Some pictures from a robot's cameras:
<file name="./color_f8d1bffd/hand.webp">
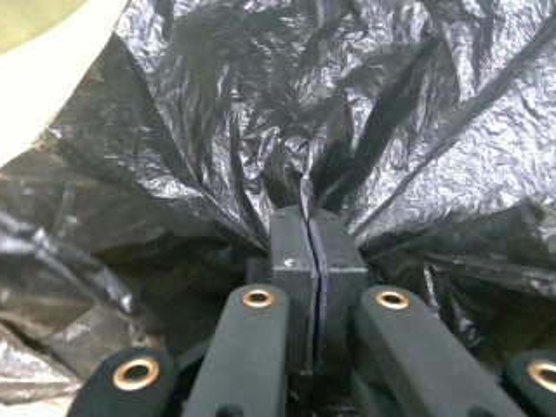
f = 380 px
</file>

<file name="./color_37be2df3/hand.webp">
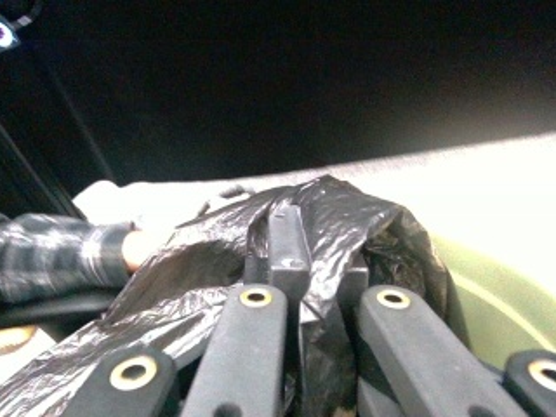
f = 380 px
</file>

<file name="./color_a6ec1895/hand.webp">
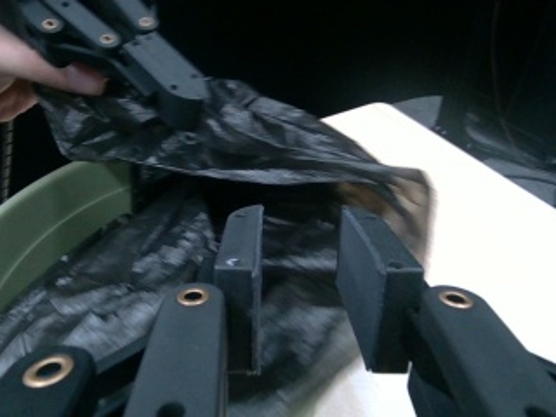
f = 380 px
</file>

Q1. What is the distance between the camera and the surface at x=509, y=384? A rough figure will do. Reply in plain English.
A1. Estimated at 5 centimetres.

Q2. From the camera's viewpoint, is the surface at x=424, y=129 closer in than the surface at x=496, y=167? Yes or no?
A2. yes

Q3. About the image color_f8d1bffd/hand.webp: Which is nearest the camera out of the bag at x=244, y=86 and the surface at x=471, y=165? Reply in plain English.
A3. The surface at x=471, y=165 is closer.

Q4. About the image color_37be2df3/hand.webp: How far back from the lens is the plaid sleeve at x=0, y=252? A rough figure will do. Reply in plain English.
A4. It's 42 centimetres away.

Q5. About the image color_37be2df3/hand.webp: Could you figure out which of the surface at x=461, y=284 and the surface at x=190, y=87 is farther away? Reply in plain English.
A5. The surface at x=190, y=87, I'd say.

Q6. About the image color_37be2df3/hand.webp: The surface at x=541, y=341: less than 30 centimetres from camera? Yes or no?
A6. yes

